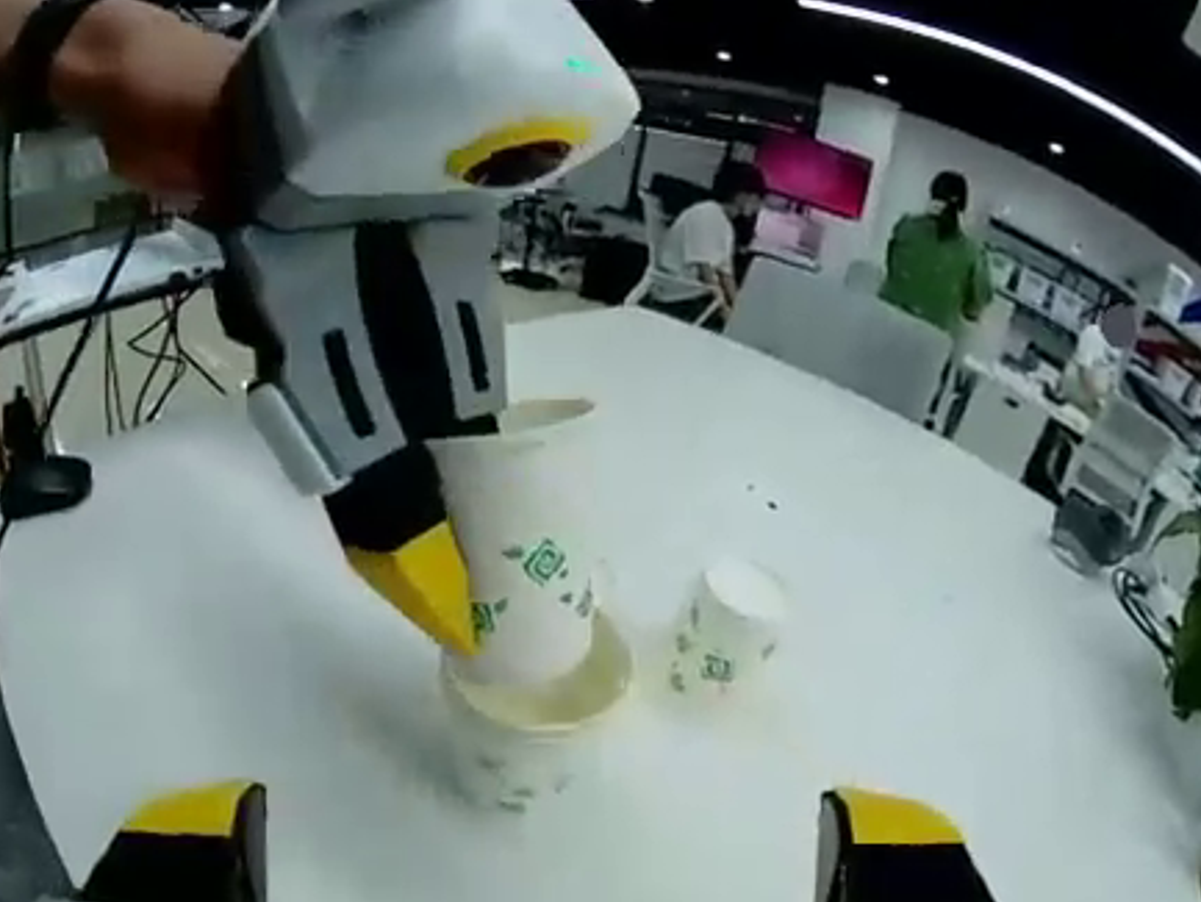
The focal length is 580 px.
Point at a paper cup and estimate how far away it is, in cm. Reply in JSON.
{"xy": [514, 481], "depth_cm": 16.2}
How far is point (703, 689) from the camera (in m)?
0.30
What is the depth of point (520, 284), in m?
4.20
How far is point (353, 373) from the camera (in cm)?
13.6
